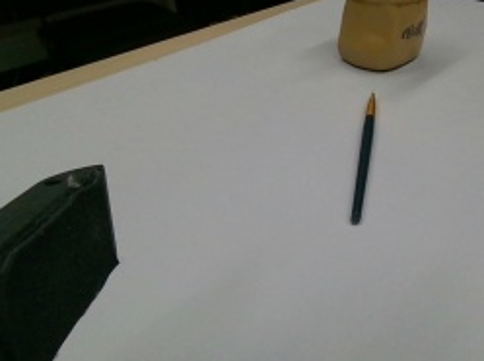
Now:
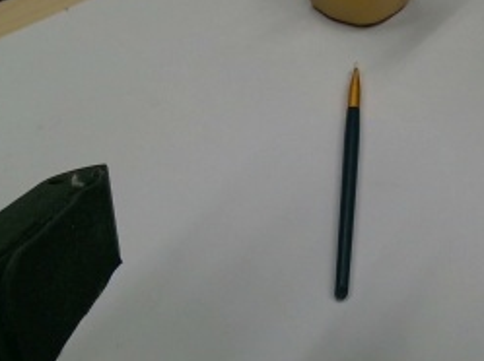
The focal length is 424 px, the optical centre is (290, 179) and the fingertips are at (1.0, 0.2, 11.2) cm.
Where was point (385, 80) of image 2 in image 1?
[397, 108]
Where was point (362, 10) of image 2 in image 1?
[379, 58]
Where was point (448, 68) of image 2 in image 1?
[446, 98]
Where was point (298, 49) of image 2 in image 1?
[329, 85]
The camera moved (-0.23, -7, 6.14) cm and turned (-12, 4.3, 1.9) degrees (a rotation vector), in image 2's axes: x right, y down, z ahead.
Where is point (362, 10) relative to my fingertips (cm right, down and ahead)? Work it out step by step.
Match in image 1: (379, 58)
Lens distortion: small
Corrected for the turn = (379, 58) rotated by (12, -4.3, -1.9) degrees = (347, -46)
Shift in y = -46 - 10 = -56 px
Pixels from centre = -46 - 179 = -225 px
Depth = (focal length * move down - pixels from centre * move ahead) / shift = (424 * (-7) - (-225) * 6.14) / (-56) = (-2968 - (-1381.5)) / (-56) = -1586.5 / (-56) = 28.3 cm
Right of the camera = (x - centre x) * depth / focal length = (362 - 290) * 28.3 / 424 = 4.8 cm
Down from the camera = (y - centre y) * depth / focal length = (10 - 179) * 28.3 / 424 = -11.3 cm
Offset = (right, down, depth) - fingertips = (4.8, -11.3, 28.3) - (1.0, 0.2, 11.2) = (3.8, -11.5, 17.1) cm
Would the fingertips close on that exact spot? no
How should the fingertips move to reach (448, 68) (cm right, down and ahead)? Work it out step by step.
Match in image 1: (446, 98)
Lens distortion: small
Corrected for the turn = (446, 98) rotated by (12, -4.3, -1.9) degrees = (415, -1)
Shift in y = -1 - 68 = -69 px
Pixels from centre = -1 - 179 = -180 px
Depth = (focal length * move down - pixels from centre * move ahead) / shift = (424 * (-7) - (-180) * 6.14) / (-69) = (-2968 - (-1105.2)) / (-69) = -1862.8 / (-69) = 27.0 cm
Right of the camera = (x - centre x) * depth / focal length = (448 - 290) * 27.0 / 424 = 10.1 cm
Down from the camera = (y - centre y) * depth / focal length = (68 - 179) * 27.0 / 424 = -7.1 cm
Offset = (right, down, depth) - fingertips = (10.1, -7.1, 27.0) - (1.0, 0.2, 11.2) = (9.1, -7.3, 15.8) cm
Would the fingertips close on that exact spot? no
